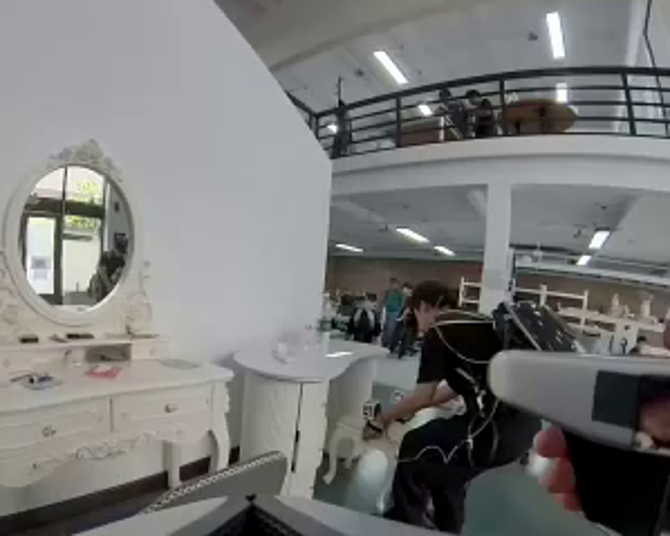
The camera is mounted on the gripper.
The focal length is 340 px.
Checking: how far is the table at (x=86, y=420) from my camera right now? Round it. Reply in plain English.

I'd estimate 0.7 metres.

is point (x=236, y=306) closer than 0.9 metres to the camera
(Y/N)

N

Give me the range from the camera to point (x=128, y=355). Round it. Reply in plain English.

Its depth is about 1.1 metres.

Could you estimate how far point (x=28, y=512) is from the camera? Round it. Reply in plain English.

Point (x=28, y=512) sits about 0.8 metres away.

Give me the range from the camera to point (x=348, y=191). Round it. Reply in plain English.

Its depth is about 4.5 metres.

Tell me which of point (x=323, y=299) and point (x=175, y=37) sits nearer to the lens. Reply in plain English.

The nearer one is point (x=175, y=37).

